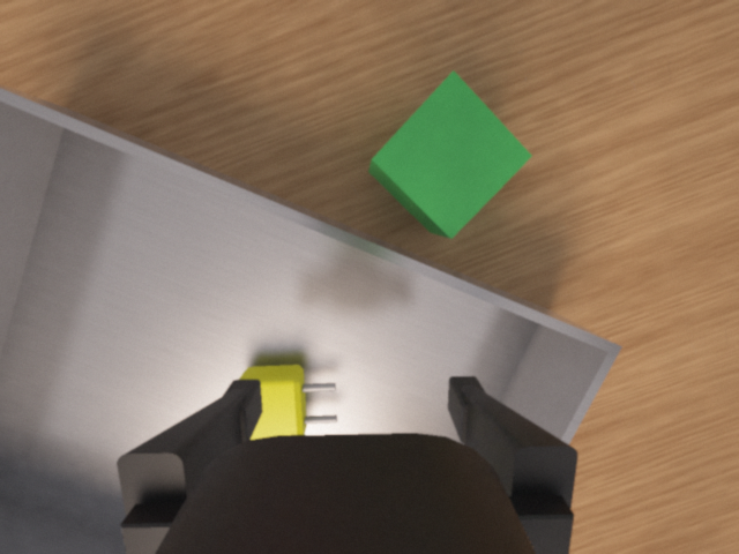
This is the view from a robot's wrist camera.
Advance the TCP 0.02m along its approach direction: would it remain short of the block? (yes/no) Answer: Yes
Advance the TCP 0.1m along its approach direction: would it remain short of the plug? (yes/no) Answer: No
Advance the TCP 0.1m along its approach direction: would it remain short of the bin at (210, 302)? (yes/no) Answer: No
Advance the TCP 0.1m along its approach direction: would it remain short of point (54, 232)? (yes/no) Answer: No
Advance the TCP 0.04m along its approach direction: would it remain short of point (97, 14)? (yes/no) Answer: Yes
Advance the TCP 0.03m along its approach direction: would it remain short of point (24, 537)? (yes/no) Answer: Yes
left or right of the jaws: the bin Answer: left
